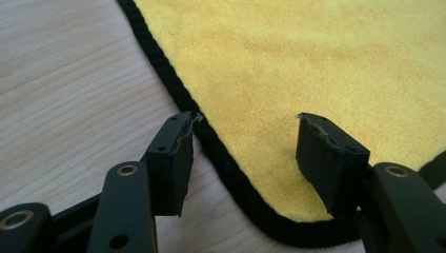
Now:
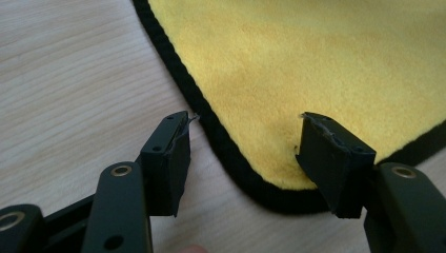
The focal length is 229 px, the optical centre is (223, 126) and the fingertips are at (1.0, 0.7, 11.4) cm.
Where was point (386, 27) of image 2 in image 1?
[394, 38]
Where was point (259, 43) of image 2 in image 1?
[263, 62]
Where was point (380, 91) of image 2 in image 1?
[391, 109]
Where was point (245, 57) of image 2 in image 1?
[249, 78]
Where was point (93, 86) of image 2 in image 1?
[94, 119]
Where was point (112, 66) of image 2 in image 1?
[112, 96]
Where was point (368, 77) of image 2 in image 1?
[378, 94]
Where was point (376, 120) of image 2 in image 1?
[389, 141]
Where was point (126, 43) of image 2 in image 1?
[126, 69]
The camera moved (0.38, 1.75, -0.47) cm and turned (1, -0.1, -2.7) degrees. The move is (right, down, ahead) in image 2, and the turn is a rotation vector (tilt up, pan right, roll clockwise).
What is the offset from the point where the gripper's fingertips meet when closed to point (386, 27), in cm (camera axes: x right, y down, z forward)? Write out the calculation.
In image 1: (394, 38)
Lens distortion: small
Corrected for the turn = (394, 38) rotated by (-1, 0.1, 2.7) degrees = (397, 51)
Disparity in y = 51 - 27 = 24 px
Pixels from centre = 51 - 126 = -75 px
Depth = (focal length × move down - pixels from centre × move ahead) / disparity = (229 × 1.75 - (-75) × (-0.47)) / 24 = (400.75 - 35.25) / 24 = 365.5 / 24 = 15.2 cm
Right of the camera ≈ 11.0 cm
Down from the camera ≈ -6.6 cm
From the fingertips = (right, down, depth) - fingertips = (11.0, -6.6, 15.2) - (1.0, 0.7, 11.4) = (10.0, -7.3, 3.8) cm
Between the fingers? no
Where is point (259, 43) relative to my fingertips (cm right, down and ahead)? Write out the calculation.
In image 1: (263, 62)
Lens distortion: small
Corrected for the turn = (263, 62) rotated by (-1, 0.1, 2.7) degrees = (266, 68)
Disparity in y = 68 - 43 = 25 px
Pixels from centre = 68 - 126 = -58 px
Depth = (focal length × move down - pixels from centre × move ahead) / disparity = (229 × 1.75 - (-58) × (-0.47)) / 25 = (400.75 - 27.26) / 25 = 373.49 / 25 = 14.9 cm
Right of the camera = (x - centre x) × depth / focal length = (259 - 223) × 14.9 / 229 = 2.3 cm
Down from the camera = (y - centre y) × depth / focal length = (43 - 126) × 14.9 / 229 = -5.4 cm
From the fingertips = (right, down, depth) - fingertips = (2.3, -5.4, 14.9) - (1.0, 0.7, 11.4) = (1.3, -6.1, 3.5) cm
Between the fingers? no
